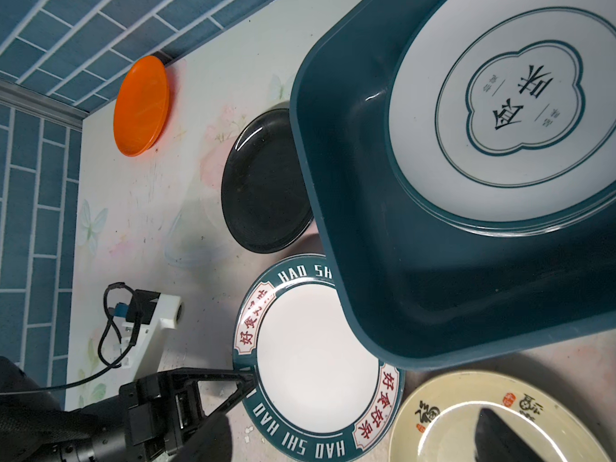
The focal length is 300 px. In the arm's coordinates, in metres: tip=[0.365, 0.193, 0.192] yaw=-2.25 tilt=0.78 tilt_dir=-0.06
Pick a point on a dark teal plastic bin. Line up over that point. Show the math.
Dark teal plastic bin: pixel (450, 297)
Where the gripper would land: (431, 364)
Error right in the picture ≈ 0.000 m
Error up in the picture ≈ 0.037 m
Picture right, in the arm's axes = (cos(yaw), sin(yaw)) = (cos(-2.25), sin(-2.25)) = (-0.628, -0.778)
Picture up, in the arm's axes = (-sin(yaw), cos(yaw)) = (0.778, -0.628)
Move = error right × picture right + error up × picture up = 0.000 × (-0.628, -0.778) + 0.037 × (0.778, -0.628) = (0.029, -0.023) m
Target = tip + move = (0.365, 0.193) + (0.029, -0.023) = (0.394, 0.170) m
Length of the move = √(0.029² + (-0.023)²) = 0.037 m
Lined up before moving (within 0.02 m)? 0.037 ≥ 0.02, so no
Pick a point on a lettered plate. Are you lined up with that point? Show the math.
Lettered plate: pixel (321, 404)
Where the gripper would land: (431, 364)
Error right in the picture ≈ -0.125 m
Error up in the picture ≈ -0.057 m
Picture right, in the arm's axes = (cos(yaw), sin(yaw)) = (cos(-2.25), sin(-2.25)) = (-0.628, -0.778)
Picture up, in the arm's axes = (-sin(yaw), cos(yaw)) = (0.778, -0.628)
Move = error right × picture right + error up × picture up = -0.125 × (-0.628, -0.778) + (-0.057) × (0.778, -0.628) = (0.034, 0.133) m
Target = tip + move = (0.365, 0.193) + (0.034, 0.133) = (0.399, 0.326) m
Length of the move = √(0.034² + 0.133²) = 0.137 m
Lined up (within 0.02 m)? 0.137 ≥ 0.02, so no
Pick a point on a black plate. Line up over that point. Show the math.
Black plate: pixel (264, 196)
Where the gripper would land: (431, 364)
Error right in the picture ≈ -0.199 m
Error up in the picture ≈ 0.146 m
Picture right, in the arm's axes = (cos(yaw), sin(yaw)) = (cos(-2.25), sin(-2.25)) = (-0.628, -0.778)
Picture up, in the arm's axes = (-sin(yaw), cos(yaw)) = (0.778, -0.628)
Move = error right × picture right + error up × picture up = -0.199 × (-0.628, -0.778) + 0.146 × (0.778, -0.628) = (0.239, 0.063) m
Target = tip + move = (0.365, 0.193) + (0.239, 0.063) = (0.604, 0.256) m
Length of the move = √(0.239² + 0.063²) = 0.247 m
Lined up before moving (within 0.02 m)? 0.247 ≥ 0.02, so no
